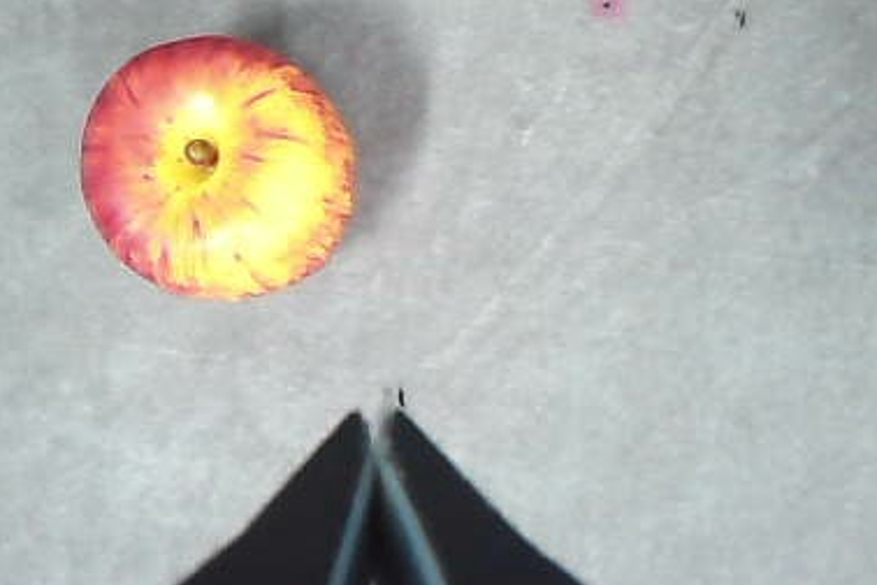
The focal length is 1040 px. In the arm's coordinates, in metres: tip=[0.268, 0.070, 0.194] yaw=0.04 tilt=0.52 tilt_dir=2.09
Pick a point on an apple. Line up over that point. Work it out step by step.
Apple: at (219, 168)
Going straight down, the gripper lands at: (537, 375)
Gap right in the picture ≈ -0.078 m
Gap up in the picture ≈ 0.056 m
Picture right, in the arm's axes = (cos(yaw), sin(yaw)) = (cos(0.04), sin(0.04)) = (0.999, 0.040)
Picture up, in the arm's axes = (-sin(yaw), cos(yaw)) = (-0.040, 0.999)
Move = gap right · picture right + gap up · picture up = -0.078 · (0.999, 0.040) + 0.056 · (-0.040, 0.999) = (-0.080, 0.053) m
New position = tip + move = (0.268, 0.070) + (-0.080, 0.053) = (0.188, 0.123) m
Distance to move = √((-0.080)² + 0.053²) = 0.096 m
Already lined up (within 0.02 m)? 0.096 ≥ 0.02, so no
